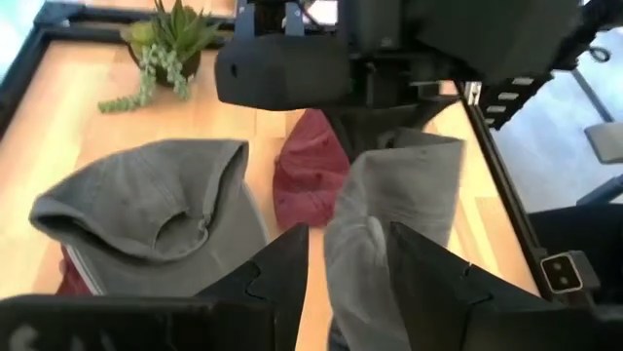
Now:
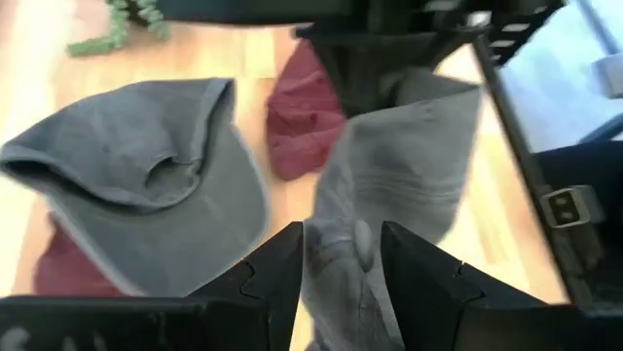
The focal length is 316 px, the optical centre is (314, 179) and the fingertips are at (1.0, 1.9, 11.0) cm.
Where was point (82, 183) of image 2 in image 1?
[101, 235]
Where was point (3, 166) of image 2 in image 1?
[34, 219]
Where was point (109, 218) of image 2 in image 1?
[122, 270]
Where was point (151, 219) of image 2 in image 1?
[161, 272]
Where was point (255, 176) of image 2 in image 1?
[261, 231]
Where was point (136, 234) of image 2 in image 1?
[146, 286]
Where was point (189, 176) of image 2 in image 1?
[199, 230]
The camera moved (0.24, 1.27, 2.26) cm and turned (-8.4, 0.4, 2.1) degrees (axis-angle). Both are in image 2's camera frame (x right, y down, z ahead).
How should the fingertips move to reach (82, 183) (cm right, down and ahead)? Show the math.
Match in image 1: (101, 235)
Lens distortion: small
Without the rotation = (101, 235) rotated by (8.4, -0.4, -2.1) degrees = (103, 196)
Parallax in x = 103 - 82 = 21 px
Pixels from centre = 103 - 314 = -211 px
Depth = (focal length * move right - pixels from centre * move ahead) / parallax = (316 * 0.24 - (-211) * 2.26) / 21 = (75.84 - (-476.86)) / 21 = 552.7 / 21 = 26.3 cm
Right of the camera ~ -19.6 cm
Down from the camera ~ 0.4 cm
From the fingertips = (right, down, depth) - fingertips = (-19.6, 0.4, 26.3) - (1.0, 1.9, 11.0) = (-20.6, -1.5, 15.3) cm
Between the fingers? no
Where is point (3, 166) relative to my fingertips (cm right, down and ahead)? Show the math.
Match in image 1: (34, 219)
Lens distortion: small
Without the rotation = (34, 219) rotated by (8.4, -0.4, -2.1) degrees = (34, 183)
Parallax in x = 34 - 3 = 31 px
Pixels from centre = 34 - 314 = -280 px
Depth = (focal length * move right - pixels from centre * move ahead) / parallax = (316 * 0.24 - (-280) * 2.26) / 31 = (75.84 - (-632.8)) / 31 = 708.64 / 31 = 22.9 cm
Right of the camera ~ -22.8 cm
Down from the camera ~ -0.9 cm
From the fingertips = (right, down, depth) - fingertips = (-22.8, -0.9, 22.9) - (1.0, 1.9, 11.0) = (-23.8, -2.8, 11.9) cm
Between the fingers? no
